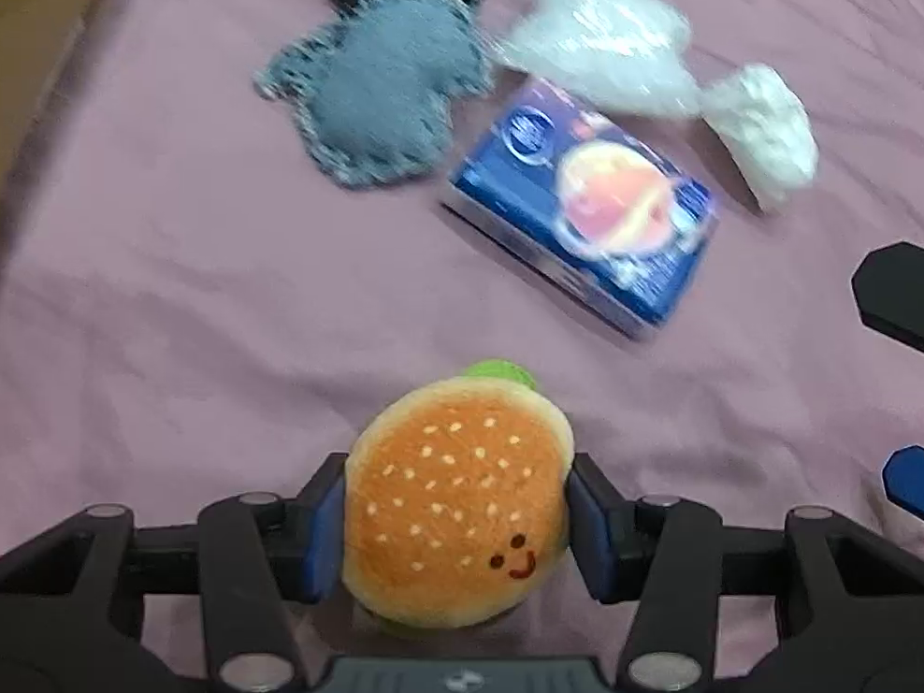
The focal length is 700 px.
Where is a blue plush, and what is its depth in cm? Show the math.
Location: (367, 82)
Opposite edges: (304, 143), (477, 33)
Size in pixels = √((477 − 304)² + (143 − 33)²) = 205 px
Physical size ≈ 6.2 cm
Distance from the camera = focal length × physical size / size in pixels = 700 × 6.2 / 205 = 21.2 cm
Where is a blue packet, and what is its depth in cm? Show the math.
Location: (564, 187)
Opposite edges: (487, 132), (690, 277)
Size in pixels = √((690 − 487)² + (277 − 132)²) = 249 px
Physical size ≈ 7.1 cm
Distance from the camera = focal length × physical size / size in pixels = 700 × 7.1 / 249 = 20.0 cm
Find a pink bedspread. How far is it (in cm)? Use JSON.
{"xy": [190, 318], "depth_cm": 17.3}
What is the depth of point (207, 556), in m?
0.08
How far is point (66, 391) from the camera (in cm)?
15.8
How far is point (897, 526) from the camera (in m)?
0.19
